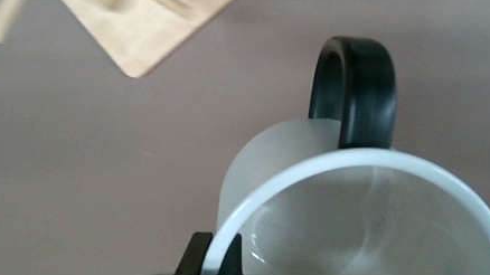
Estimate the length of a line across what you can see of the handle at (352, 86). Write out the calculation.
Real size ~ 3.3 cm
Endpoints: (352, 38), (352, 147)
Apparent size = 147 - 38 = 109 px
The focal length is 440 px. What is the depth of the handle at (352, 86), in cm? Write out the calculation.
Distance from the camera = focal length * real size / apparent size = 440 * 3.3 / 109 = 13.3 cm
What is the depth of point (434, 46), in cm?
46.9
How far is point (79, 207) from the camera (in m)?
0.520
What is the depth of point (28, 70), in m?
0.489
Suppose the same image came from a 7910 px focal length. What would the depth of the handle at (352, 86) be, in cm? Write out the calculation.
Distance from the camera = focal length * real size / apparent size = 7910 * 3.3 / 109 = 239.5 cm
